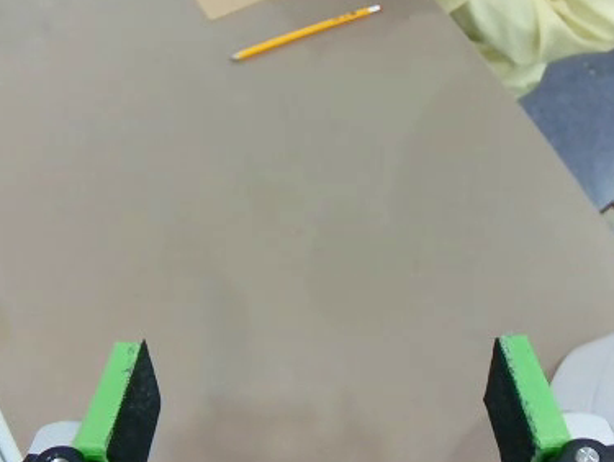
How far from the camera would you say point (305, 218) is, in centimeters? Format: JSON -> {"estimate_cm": 53.8}
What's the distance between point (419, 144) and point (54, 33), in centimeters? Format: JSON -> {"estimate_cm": 40.6}
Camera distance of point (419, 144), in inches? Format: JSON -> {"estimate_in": 22.7}
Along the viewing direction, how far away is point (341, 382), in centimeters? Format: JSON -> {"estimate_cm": 49.3}
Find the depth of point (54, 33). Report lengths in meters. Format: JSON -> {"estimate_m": 0.579}
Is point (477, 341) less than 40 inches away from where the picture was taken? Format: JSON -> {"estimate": true}
